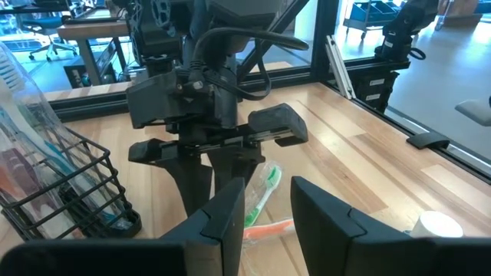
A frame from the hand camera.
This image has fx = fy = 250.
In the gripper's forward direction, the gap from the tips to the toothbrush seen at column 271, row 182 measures 183mm.
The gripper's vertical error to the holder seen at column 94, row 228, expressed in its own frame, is 98mm down.
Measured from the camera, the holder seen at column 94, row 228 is 226mm away.
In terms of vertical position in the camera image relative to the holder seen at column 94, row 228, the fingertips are further up.
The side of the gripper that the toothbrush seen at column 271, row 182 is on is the right.
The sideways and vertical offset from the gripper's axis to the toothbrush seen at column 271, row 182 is 21mm right and 104mm down.
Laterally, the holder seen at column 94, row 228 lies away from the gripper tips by 151mm left.
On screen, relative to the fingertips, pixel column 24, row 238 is lower.
